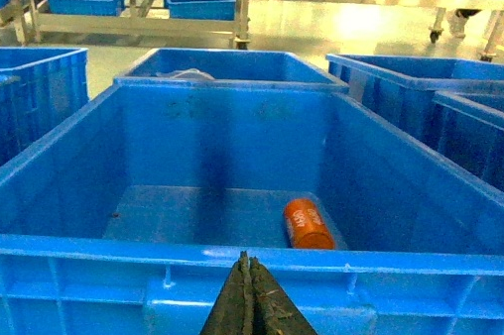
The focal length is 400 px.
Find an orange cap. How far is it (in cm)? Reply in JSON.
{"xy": [308, 231], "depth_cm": 43.5}
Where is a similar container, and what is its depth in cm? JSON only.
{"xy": [116, 225], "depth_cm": 50.5}
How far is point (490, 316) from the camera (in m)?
0.184
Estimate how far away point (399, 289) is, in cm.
18.4
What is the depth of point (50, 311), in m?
0.194
